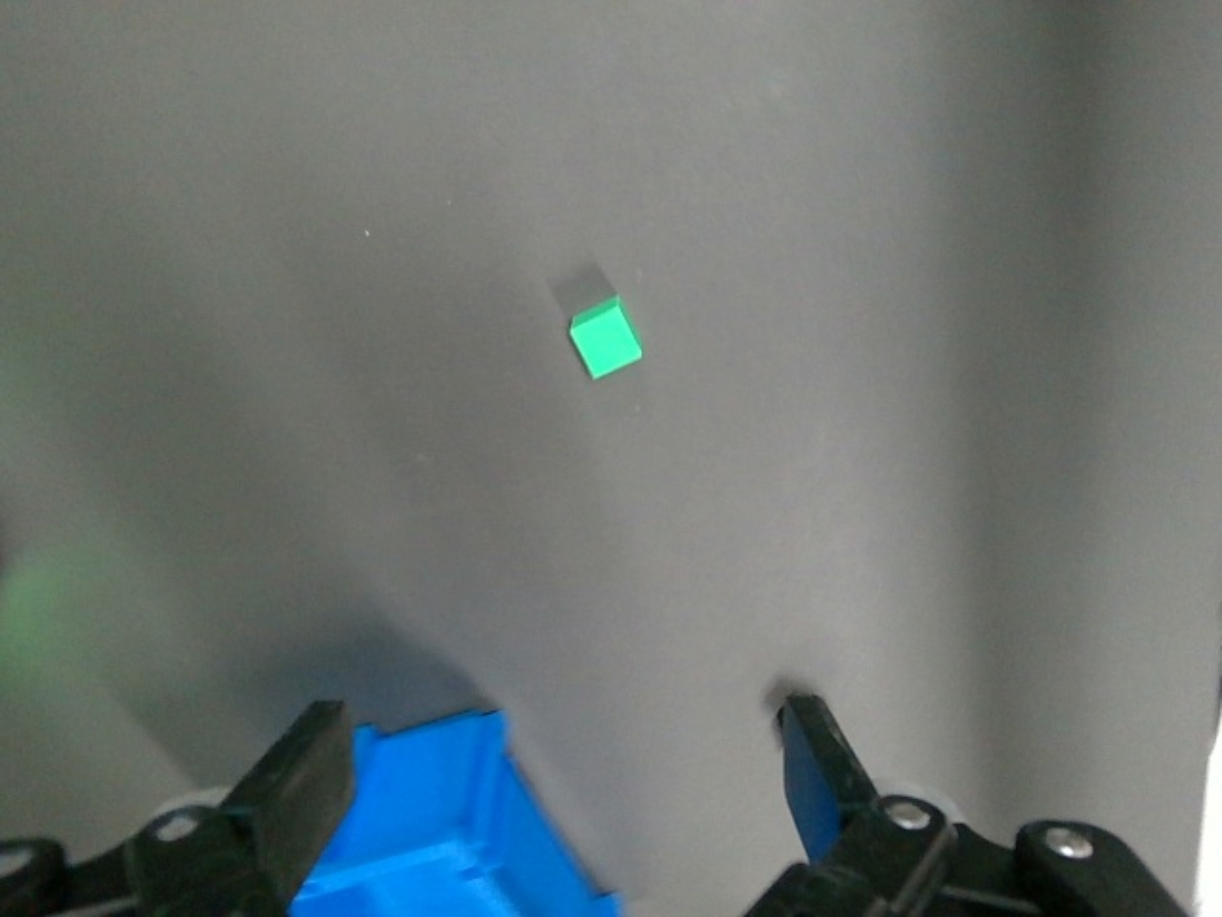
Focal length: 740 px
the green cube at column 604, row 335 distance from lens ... 476 mm
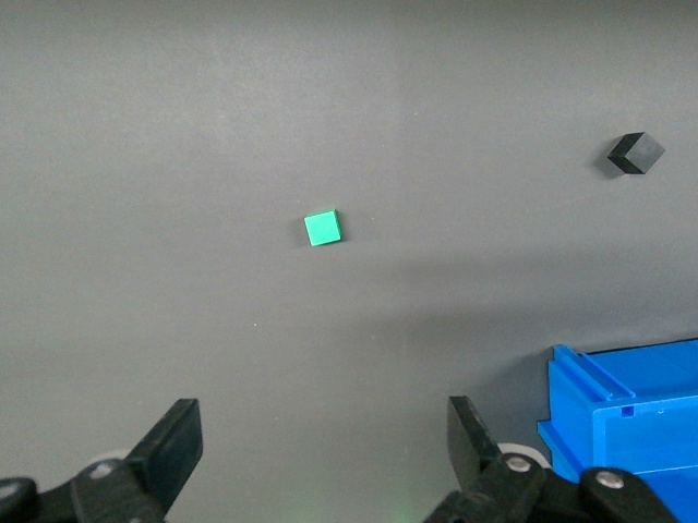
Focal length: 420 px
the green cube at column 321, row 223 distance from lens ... 513 mm
